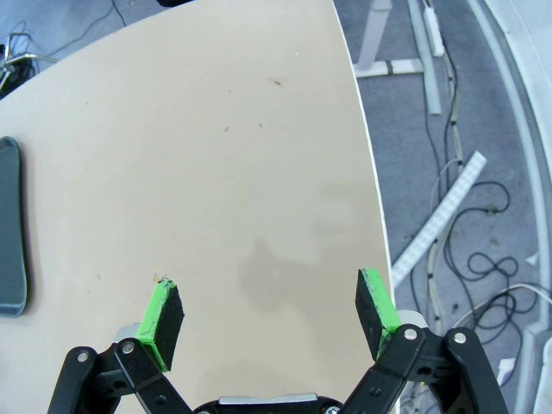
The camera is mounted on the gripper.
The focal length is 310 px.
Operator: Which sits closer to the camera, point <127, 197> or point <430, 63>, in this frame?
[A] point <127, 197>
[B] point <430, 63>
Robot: [A] point <127, 197>
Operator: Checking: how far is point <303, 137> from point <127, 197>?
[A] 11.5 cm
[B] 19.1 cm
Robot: [B] 19.1 cm
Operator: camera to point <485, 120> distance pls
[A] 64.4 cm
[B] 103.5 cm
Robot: [B] 103.5 cm
